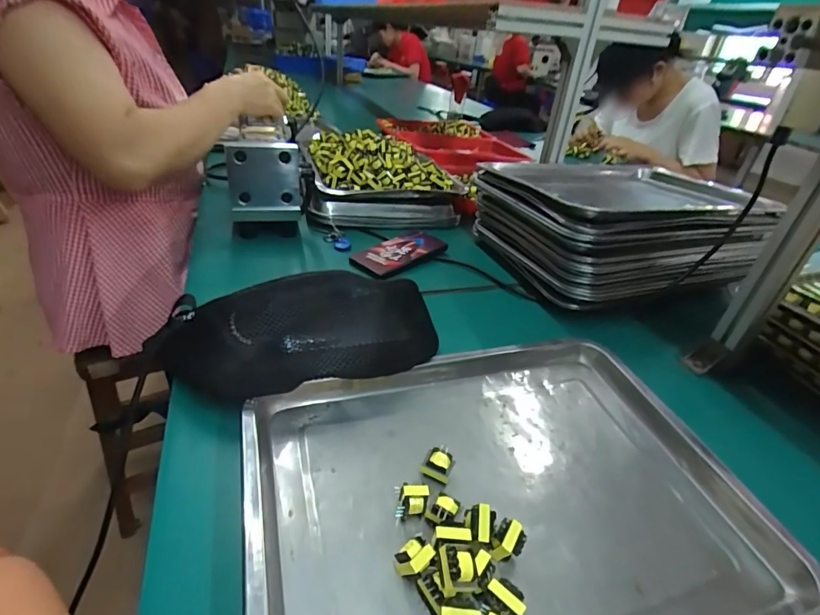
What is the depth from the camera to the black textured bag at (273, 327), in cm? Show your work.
Edge pixels: (144, 351), (424, 303)
Real span across the view ≈ 27.2 cm
Apparent span = √((424 - 144)² + (351 - 303)²) = 284 px
Focal length ≈ 430 px
Depth = focal length × real span / apparent span = 430 × 27.2 / 284 = 41.2 cm
